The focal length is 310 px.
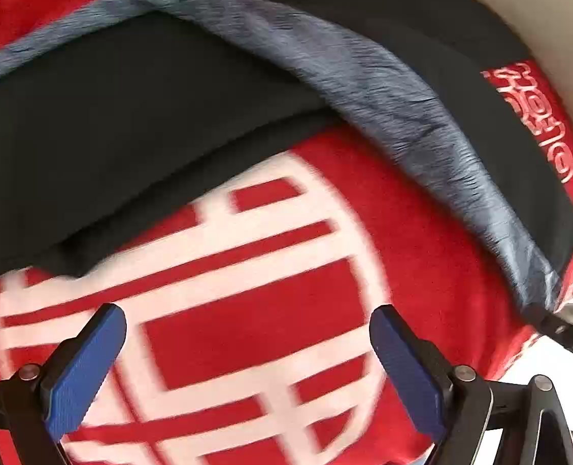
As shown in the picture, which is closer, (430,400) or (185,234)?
(430,400)

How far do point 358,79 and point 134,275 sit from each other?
17.7cm

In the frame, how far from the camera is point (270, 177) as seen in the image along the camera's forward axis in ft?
0.581

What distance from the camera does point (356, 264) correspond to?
0.589ft

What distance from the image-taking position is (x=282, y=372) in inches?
6.29

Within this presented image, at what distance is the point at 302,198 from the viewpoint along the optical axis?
17.9 cm

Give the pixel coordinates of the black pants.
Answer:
(102, 136)

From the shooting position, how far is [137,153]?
0.158m

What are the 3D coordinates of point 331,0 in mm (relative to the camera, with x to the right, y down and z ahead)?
(45, -193, 207)

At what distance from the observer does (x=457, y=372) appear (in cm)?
7.1

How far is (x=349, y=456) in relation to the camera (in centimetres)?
16.6

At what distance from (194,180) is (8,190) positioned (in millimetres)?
130

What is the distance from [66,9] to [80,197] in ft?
0.806

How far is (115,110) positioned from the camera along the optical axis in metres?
0.162

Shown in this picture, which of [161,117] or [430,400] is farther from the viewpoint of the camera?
[161,117]

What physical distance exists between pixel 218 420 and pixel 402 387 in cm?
11.2

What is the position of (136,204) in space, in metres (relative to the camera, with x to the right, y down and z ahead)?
(-0.080, -0.015, 0.153)

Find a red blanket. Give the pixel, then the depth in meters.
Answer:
(295,328), 0.166 meters

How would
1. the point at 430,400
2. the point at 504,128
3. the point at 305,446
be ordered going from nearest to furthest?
the point at 430,400
the point at 305,446
the point at 504,128

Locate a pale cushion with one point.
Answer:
[569, 74]
